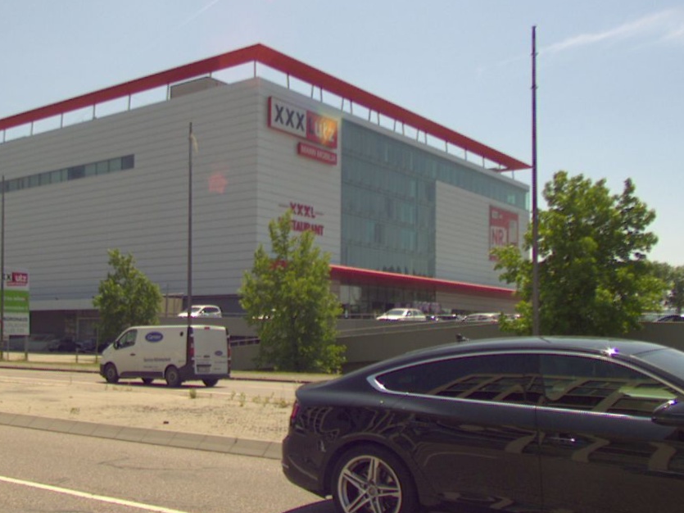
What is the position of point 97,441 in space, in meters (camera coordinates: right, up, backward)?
(-3.29, -2.42, -10.52)

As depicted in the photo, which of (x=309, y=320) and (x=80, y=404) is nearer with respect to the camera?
(x=80, y=404)

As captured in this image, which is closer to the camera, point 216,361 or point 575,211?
point 216,361

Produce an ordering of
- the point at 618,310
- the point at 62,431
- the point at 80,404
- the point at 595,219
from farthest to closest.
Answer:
the point at 595,219 → the point at 618,310 → the point at 80,404 → the point at 62,431

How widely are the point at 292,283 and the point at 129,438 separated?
2777 centimetres

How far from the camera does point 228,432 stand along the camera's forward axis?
34.2 ft

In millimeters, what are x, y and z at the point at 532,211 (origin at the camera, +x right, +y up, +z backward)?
(6779, 1578, -32331)

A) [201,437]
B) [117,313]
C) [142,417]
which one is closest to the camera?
[201,437]

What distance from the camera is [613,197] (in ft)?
108

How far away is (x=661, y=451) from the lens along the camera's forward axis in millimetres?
4842

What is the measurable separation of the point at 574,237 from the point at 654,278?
3.00 metres

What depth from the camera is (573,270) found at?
31.1 metres

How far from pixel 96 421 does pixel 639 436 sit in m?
8.33

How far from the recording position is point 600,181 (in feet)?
108

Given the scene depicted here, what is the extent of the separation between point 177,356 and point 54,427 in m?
13.4

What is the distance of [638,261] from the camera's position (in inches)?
1238

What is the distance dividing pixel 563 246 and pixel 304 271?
1340cm

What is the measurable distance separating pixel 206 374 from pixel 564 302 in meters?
15.4

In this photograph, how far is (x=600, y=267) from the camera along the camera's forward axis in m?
31.7

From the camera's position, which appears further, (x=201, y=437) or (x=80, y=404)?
(x=80, y=404)

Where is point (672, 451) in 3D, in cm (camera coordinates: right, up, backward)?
(172, -103, -475)

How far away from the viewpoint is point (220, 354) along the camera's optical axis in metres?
24.2

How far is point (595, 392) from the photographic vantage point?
6.06 metres
